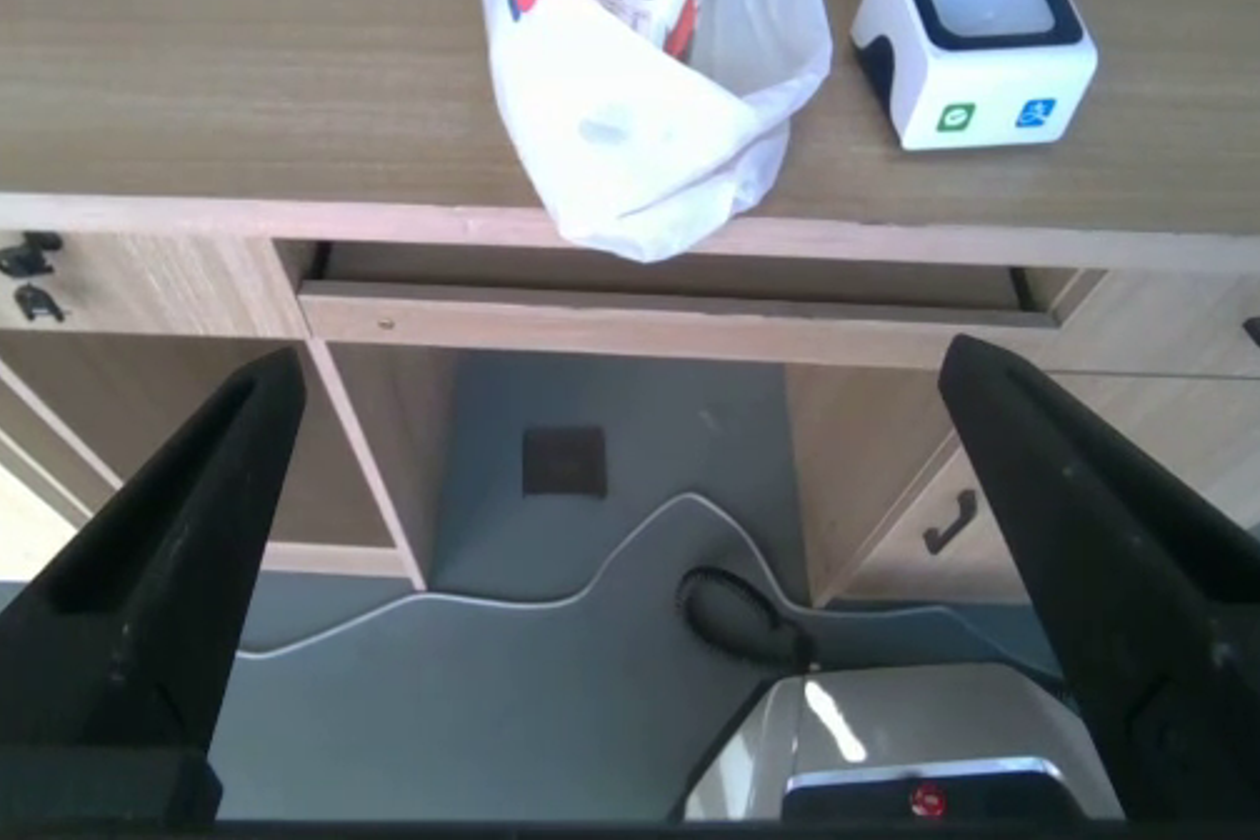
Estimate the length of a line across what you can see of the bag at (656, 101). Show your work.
True span ≈ 15.2 cm
Edges: (498, 101), (806, 101)
Apparent span = 806 − 498 = 308 px
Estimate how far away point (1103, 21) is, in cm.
51.2
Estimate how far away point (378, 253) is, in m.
0.528
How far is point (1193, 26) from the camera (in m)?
0.507
